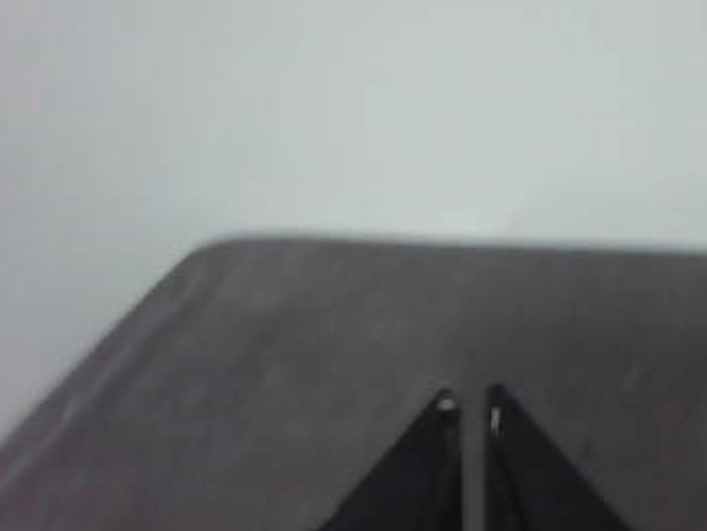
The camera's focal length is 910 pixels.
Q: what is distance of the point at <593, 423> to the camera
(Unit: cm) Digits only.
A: 55.0
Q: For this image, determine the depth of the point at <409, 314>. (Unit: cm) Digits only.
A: 68.9
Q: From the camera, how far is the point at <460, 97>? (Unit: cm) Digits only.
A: 72.0
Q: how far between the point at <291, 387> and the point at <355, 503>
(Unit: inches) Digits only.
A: 21.0
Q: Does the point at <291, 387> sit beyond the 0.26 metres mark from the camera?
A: yes
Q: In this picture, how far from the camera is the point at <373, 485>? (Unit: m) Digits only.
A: 0.094
